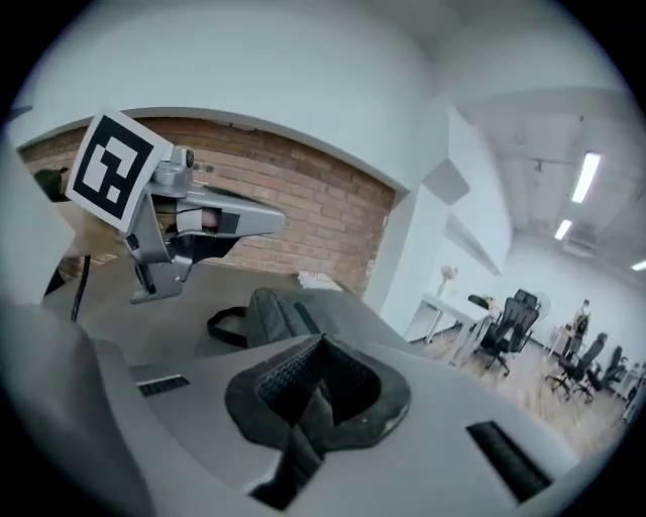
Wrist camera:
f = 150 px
Prompt: How far away from the viewer does the bag near (267, 311) sit? Report lengths in cm. No need to be exact.
Response: 27 cm.

Prompt: Depth to pixel (418, 221), please. Report lengths in cm. No need to be exact.
Response: 82 cm.

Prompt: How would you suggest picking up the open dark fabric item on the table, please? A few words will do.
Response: Grip its rim and lift gently.

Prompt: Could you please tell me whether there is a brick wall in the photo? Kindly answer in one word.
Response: Yes

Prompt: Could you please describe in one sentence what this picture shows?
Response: A fisheye view shows a grey table with an open dark fabric item and a grey bag-like item on it, a gripper device bearing a black-and-white square marker, a brick wall behind, and an office with chairs and desks to the right.

